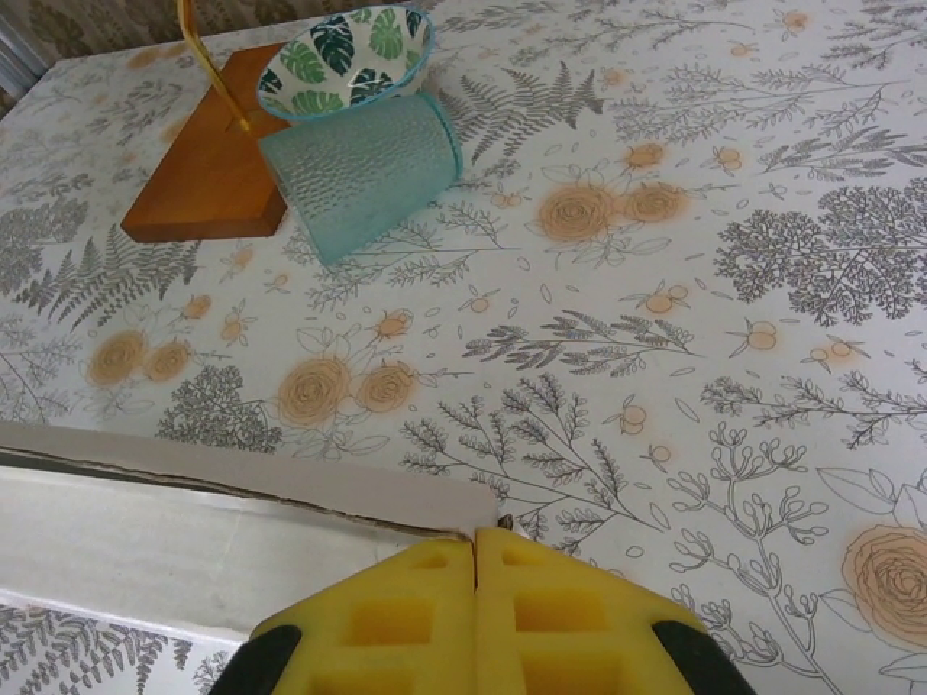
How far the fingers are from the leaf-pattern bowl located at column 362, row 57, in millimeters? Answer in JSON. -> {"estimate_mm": 412}
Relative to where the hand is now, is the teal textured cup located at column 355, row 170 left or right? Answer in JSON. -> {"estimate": "left"}
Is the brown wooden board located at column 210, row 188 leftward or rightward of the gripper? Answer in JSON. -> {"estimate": "left"}
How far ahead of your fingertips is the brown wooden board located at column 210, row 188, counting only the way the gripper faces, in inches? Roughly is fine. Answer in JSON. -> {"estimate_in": 13}
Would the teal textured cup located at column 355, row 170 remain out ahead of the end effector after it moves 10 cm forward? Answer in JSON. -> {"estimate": true}
